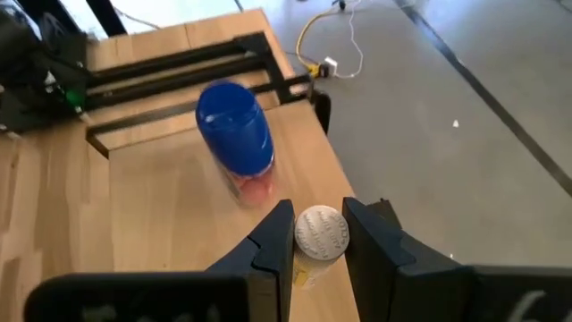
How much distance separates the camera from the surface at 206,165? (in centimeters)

25.8 centimeters

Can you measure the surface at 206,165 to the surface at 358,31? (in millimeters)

1942 millimeters

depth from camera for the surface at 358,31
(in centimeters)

191.8 centimeters

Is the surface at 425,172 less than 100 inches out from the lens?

yep

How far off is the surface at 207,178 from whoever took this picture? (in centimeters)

25.2 centimeters

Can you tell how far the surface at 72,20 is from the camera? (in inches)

23.2 inches

